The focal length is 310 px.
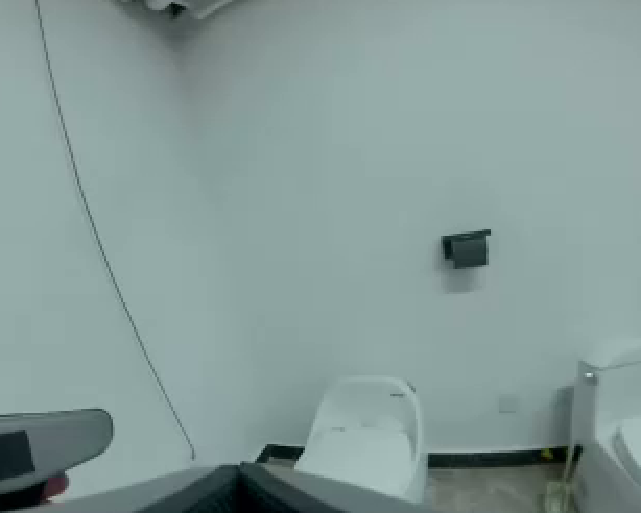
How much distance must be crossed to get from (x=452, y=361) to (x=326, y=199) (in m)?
0.91

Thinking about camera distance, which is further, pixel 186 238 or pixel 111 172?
pixel 186 238

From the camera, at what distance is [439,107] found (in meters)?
1.30

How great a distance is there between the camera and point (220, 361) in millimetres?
1393

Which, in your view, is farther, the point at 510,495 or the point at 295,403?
the point at 295,403

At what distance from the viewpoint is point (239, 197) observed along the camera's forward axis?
1.54m

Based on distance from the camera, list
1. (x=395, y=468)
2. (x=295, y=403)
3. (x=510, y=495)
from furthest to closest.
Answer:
1. (x=295, y=403)
2. (x=510, y=495)
3. (x=395, y=468)

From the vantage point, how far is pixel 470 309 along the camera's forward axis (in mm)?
1340

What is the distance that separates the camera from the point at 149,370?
0.97 meters

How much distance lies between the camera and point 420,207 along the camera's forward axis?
1359 mm

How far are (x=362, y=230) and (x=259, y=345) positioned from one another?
779mm

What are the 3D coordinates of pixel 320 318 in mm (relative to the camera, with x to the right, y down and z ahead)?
(5, 290, 1506)

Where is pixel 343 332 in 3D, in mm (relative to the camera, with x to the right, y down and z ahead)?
(115, 354, 1487)

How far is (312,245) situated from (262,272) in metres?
0.29

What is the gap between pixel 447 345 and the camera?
137.2 centimetres

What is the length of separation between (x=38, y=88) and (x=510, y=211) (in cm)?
176.8

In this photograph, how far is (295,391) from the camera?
1.57 metres

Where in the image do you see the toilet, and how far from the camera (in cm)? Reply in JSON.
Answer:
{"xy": [368, 434], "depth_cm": 106.8}
